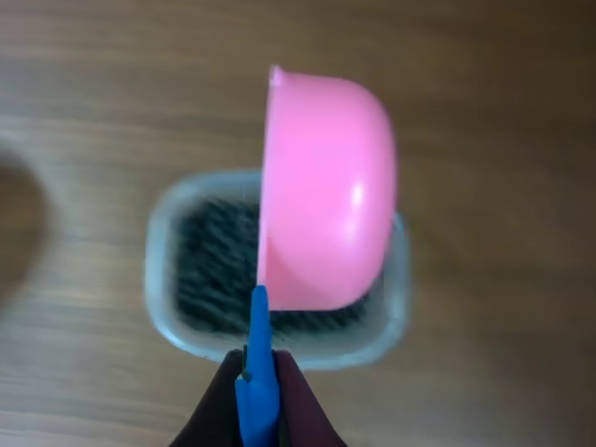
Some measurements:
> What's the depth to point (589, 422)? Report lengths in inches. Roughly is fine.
About 13 in from the camera.
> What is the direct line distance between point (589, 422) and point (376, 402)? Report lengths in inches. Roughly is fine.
Somewhere around 7 in.
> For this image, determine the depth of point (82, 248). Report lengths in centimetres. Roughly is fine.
Close to 31 cm.
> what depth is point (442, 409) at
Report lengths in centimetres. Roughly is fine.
I'd say 32 cm.
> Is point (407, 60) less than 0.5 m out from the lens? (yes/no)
Yes
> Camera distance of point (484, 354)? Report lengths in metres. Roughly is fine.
It's 0.33 m away.
